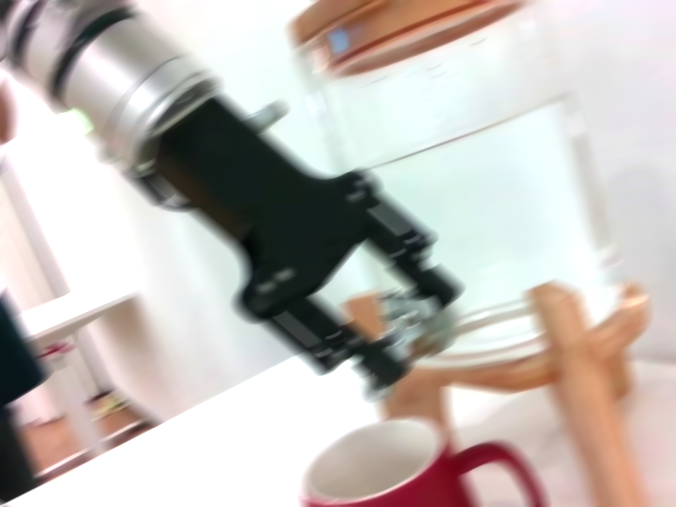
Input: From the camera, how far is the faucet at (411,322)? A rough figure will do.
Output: approx. 0.38 meters
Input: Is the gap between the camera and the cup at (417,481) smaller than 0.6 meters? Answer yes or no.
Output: yes
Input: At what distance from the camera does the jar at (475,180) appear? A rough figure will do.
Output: approx. 0.36 meters
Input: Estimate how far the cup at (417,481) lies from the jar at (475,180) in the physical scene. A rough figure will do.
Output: approx. 0.16 meters
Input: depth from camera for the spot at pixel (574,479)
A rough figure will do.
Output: approx. 0.43 meters
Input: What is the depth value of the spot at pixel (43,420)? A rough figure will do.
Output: approx. 3.06 meters
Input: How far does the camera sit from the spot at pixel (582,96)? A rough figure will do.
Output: approx. 0.51 meters
